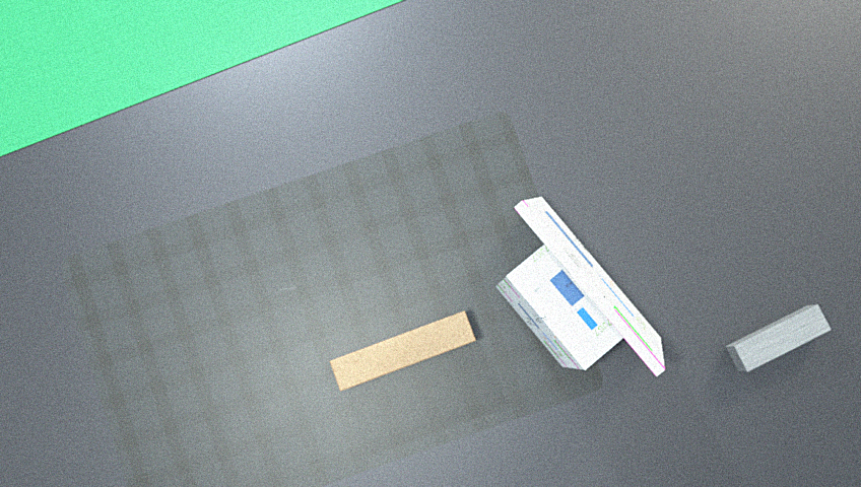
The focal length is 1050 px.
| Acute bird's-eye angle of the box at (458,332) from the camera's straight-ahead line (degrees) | 70 |
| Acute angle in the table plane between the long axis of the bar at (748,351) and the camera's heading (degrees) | 64 |
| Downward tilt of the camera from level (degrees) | 84 |
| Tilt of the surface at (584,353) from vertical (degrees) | 90 |
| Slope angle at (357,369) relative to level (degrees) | 0 |
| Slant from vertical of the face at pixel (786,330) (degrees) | 90 |
